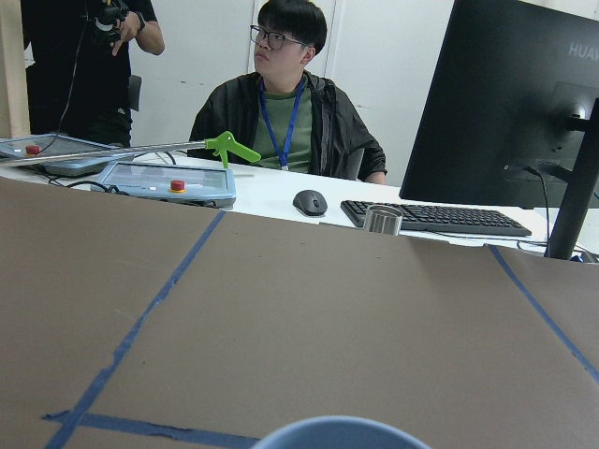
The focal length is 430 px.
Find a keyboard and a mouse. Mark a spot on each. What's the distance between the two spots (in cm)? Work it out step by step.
Keyboard: pixel (435, 219), depth ≈ 101.4 cm
Mouse: pixel (311, 201), depth ≈ 99.8 cm
Offset in the image plane ≈ 29.5 cm
Depth offset = 101.4 - 99.8 = 1.6 cm
Straight-line distance = √(offset in the image plane² + depth offset²) = √(29.5² + 1.6²) = 29.5 cm
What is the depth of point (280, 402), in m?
0.30
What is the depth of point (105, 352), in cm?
32.7
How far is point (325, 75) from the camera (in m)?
2.42
